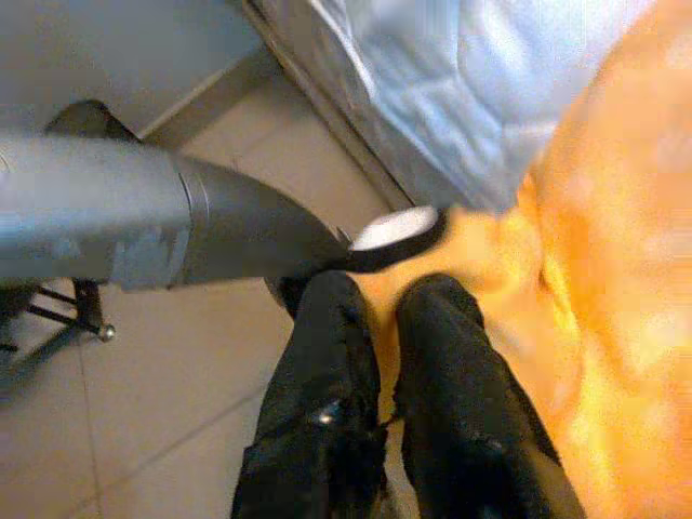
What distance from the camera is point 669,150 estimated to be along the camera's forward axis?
0.106m

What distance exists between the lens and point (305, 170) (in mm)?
950

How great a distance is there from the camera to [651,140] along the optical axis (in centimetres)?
10.9

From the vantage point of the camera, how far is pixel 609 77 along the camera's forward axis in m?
0.121

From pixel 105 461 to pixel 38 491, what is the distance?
17.7 cm

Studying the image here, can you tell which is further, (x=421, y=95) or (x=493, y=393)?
(x=421, y=95)

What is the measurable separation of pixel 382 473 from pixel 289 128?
103.6 centimetres

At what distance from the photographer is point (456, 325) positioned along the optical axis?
7.4cm

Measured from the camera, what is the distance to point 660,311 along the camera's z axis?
0.102 m

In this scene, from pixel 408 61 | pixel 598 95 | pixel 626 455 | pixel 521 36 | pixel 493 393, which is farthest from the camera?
pixel 408 61

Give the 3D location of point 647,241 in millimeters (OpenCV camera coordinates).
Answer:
(73, -4, 107)

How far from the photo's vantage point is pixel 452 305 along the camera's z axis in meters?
0.082

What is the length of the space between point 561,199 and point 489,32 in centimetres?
9.8

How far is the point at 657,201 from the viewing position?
0.106 m

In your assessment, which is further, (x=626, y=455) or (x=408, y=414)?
(x=626, y=455)

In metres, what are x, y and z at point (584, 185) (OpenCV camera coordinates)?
(0.064, -0.019, 0.119)

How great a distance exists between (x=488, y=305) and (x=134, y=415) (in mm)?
1019

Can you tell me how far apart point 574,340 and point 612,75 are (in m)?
0.073

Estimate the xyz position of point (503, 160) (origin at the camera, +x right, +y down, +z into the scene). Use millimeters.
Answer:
(71, -44, 199)

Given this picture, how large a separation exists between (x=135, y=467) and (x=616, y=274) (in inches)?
40.25

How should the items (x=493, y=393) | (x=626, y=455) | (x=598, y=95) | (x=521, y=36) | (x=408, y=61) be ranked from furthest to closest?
(x=408, y=61)
(x=521, y=36)
(x=598, y=95)
(x=626, y=455)
(x=493, y=393)

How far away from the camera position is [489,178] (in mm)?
220

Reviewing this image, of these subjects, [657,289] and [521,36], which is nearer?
[657,289]
